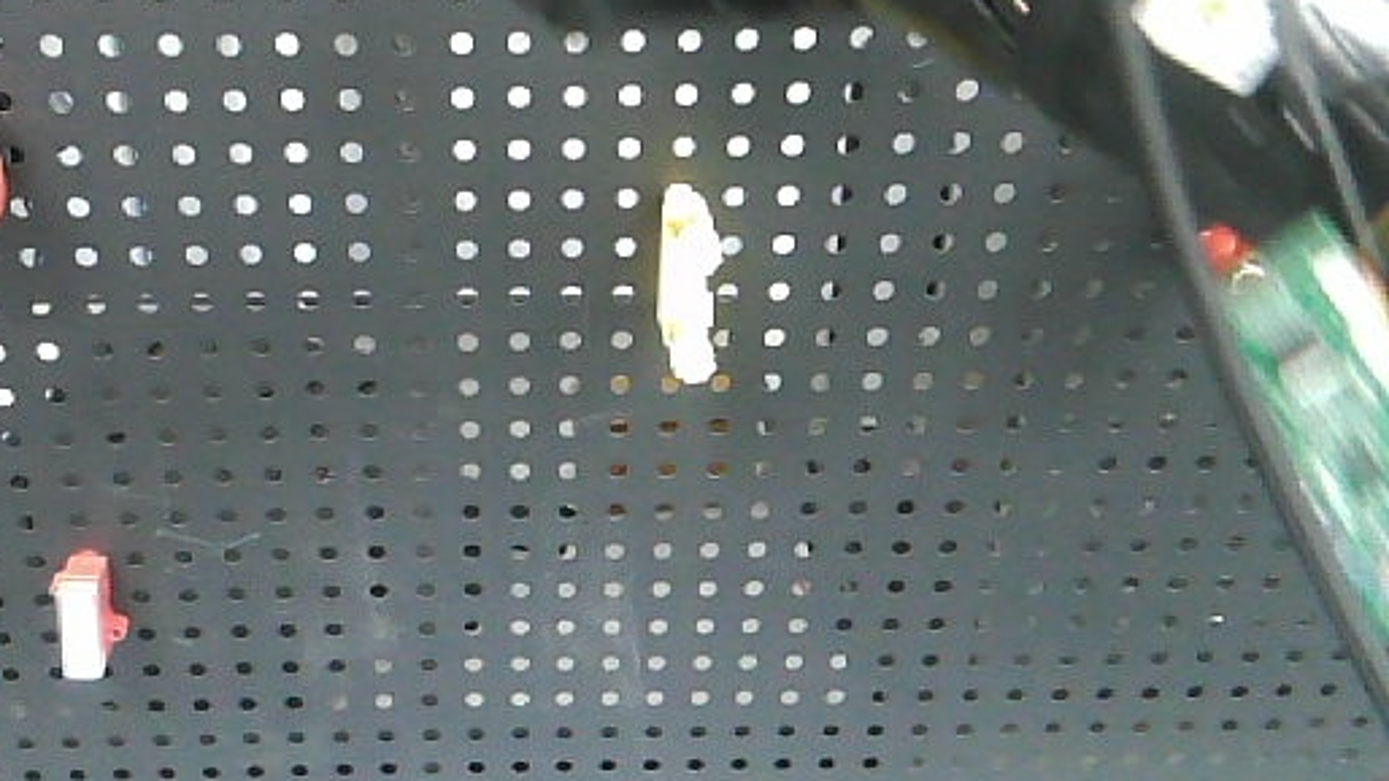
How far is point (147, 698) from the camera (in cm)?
46.8
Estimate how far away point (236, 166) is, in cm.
37.9
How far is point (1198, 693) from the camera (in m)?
0.47
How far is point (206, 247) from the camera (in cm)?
38.8
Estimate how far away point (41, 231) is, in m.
0.39
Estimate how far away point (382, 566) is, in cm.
44.4
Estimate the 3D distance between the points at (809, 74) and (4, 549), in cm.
29.6
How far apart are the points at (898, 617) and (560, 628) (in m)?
0.12
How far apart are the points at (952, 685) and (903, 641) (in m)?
0.03
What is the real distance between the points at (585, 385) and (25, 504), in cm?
18.5
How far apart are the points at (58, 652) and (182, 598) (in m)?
0.05
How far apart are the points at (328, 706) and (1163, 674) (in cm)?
29.5
